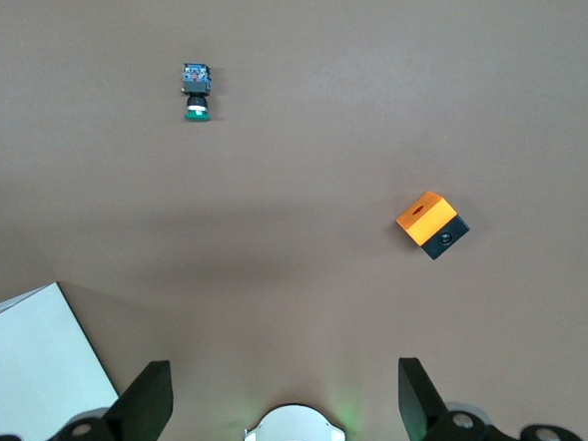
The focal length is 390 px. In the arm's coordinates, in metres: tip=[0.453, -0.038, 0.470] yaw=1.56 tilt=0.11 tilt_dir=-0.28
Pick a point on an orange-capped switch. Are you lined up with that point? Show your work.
Orange-capped switch: at (431, 222)
Going straight down, the gripper lands at: (309, 197)
Gap right in the image: about 0.179 m
Gap up in the image: about -0.028 m
Image right, in the arm's axes = (cos(yaw), sin(yaw)) = (cos(1.56), sin(1.56)) = (0.011, 1.000)
Image up, in the arm's axes = (-sin(yaw), cos(yaw)) = (-1.000, 0.011)
Move = gap right * image right + gap up * image up = 0.179 * (0.011, 1.000) + (-0.028) * (-1.000, 0.011) = (0.030, 0.179) m
New position = tip + move = (0.453, -0.038) + (0.030, 0.179) = (0.483, 0.141) m
Distance to move = sqrt(0.030^2 + 0.179^2) = 0.181 m
Lined up (within 0.02 m)? 0.181 >= 0.02, so no
